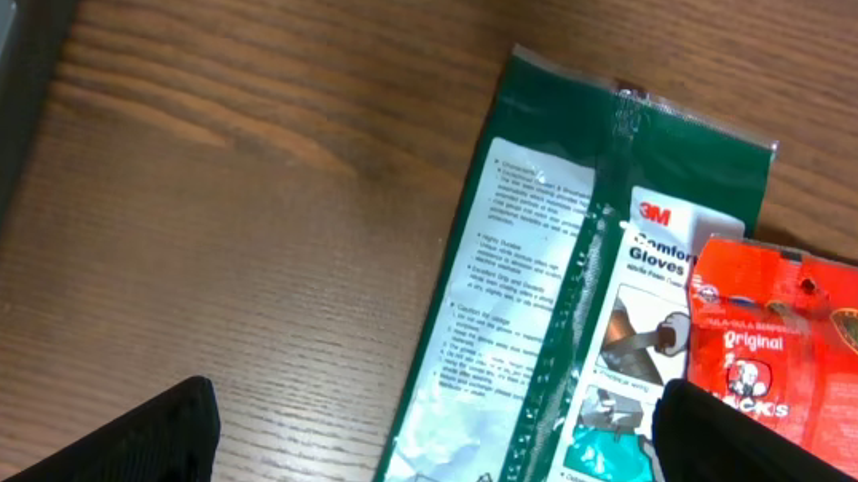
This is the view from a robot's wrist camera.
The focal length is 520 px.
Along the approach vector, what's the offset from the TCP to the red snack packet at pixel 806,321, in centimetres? 11.4 cm in the pointing direction.
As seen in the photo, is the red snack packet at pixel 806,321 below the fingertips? No.
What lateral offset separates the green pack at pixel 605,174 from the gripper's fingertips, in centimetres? For the green pack at pixel 605,174: 8.4 cm to the right.
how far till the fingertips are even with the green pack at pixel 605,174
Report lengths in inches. I'd say 6.3 in.
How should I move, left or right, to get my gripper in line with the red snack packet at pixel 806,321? Right for the red snack packet at pixel 806,321.
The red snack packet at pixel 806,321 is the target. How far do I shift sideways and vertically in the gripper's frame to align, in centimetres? Aligning the claw with the red snack packet at pixel 806,321 in the gripper frame takes 16.8 cm to the right and 6.7 cm down.
